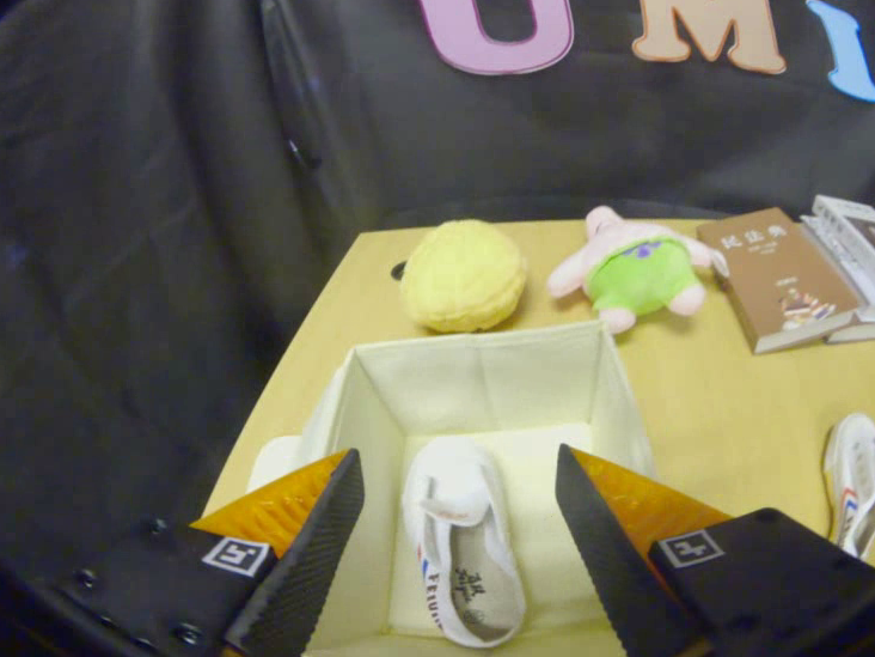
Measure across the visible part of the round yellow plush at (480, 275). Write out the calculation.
Actual size: about 16.1 cm
Edges: (399, 279), (527, 273)
Size in pixels = sqrt((527 - 399)^2 + (279 - 273)^2) = 128 px
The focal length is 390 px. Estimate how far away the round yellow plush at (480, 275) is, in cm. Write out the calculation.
Distance from the camera = focal length * actual size / size in pixels = 390 * 16.1 / 128 = 49.1 cm
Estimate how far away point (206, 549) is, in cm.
5.9
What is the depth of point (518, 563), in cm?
26.4
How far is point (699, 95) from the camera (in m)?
0.56
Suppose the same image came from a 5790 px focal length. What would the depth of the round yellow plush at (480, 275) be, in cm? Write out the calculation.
Distance from the camera = focal length * actual size / size in pixels = 5790 * 16.1 / 128 = 728.3 cm
